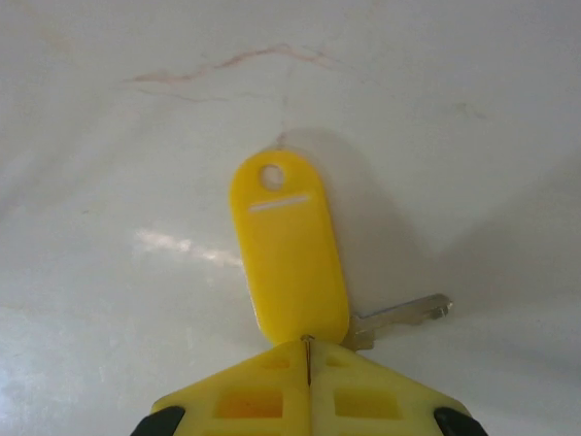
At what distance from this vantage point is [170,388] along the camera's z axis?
117mm

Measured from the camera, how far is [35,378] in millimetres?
129

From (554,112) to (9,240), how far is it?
0.138 m

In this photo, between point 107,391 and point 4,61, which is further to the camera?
point 107,391

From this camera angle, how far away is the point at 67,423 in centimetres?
13.1

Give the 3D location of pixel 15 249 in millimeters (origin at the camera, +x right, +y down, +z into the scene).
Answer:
(-77, 9, 115)

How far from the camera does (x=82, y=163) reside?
103 mm

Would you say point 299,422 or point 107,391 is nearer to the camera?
point 299,422

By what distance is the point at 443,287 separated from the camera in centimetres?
9.1

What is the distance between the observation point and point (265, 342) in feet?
0.346

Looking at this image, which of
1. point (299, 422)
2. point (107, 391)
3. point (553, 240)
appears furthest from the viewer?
point (107, 391)

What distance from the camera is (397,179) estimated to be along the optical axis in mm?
86

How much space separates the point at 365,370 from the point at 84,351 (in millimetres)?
88

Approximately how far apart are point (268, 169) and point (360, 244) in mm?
27

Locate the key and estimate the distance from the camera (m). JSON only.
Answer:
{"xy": [399, 315], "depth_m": 0.094}

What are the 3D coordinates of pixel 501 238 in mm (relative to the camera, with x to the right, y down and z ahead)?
(45, 4, 85)

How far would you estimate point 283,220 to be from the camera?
90 mm

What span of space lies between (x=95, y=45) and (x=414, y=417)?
0.327 feet

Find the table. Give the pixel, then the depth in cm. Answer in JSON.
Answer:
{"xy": [491, 95], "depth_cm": 7.8}
